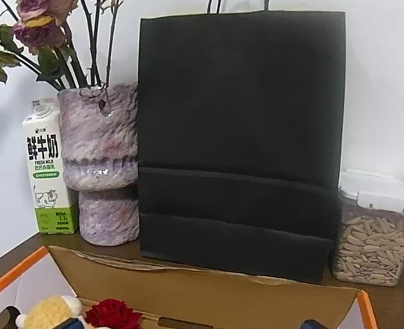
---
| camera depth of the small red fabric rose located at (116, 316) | 28 centimetres |
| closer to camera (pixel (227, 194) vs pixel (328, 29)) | pixel (328, 29) |
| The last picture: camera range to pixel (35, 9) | 33 centimetres |
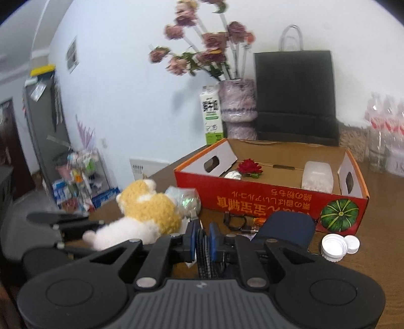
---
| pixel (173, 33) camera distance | 49 centimetres |
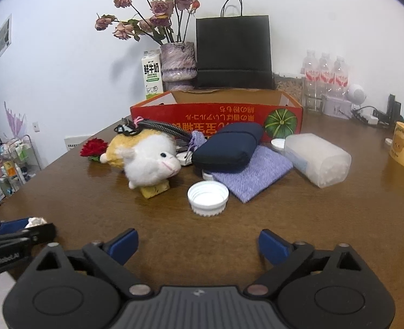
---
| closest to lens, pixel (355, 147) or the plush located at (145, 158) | the plush located at (145, 158) |
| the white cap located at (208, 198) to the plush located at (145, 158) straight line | 8 centimetres |
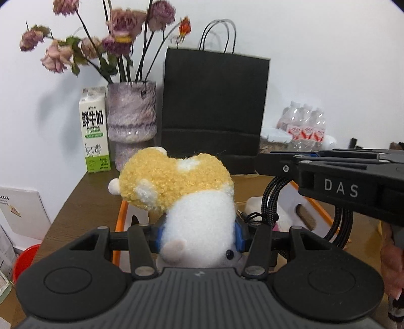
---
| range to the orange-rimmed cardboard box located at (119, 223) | 23 centimetres |
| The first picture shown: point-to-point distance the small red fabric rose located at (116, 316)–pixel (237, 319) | 12 centimetres |
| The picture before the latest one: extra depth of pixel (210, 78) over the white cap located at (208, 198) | 47 centimetres |
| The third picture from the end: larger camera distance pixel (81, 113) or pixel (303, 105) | pixel (81, 113) |
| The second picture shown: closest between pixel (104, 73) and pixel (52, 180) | pixel (104, 73) |
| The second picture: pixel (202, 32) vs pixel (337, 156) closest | pixel (337, 156) |
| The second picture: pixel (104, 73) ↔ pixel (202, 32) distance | 91 centimetres |
